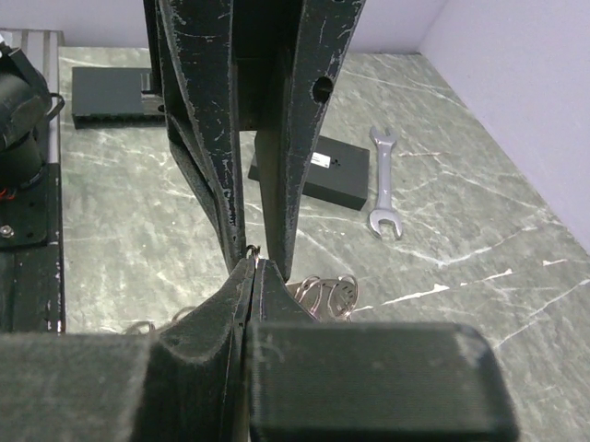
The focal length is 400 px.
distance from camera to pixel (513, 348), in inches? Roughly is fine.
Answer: 19 in from the camera.
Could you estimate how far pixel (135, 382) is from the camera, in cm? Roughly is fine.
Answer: Roughly 3 cm.
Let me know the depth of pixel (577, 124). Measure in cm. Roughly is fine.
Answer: Pixel (577, 124) sits about 62 cm away.
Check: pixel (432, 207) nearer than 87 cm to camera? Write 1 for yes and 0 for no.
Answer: 1
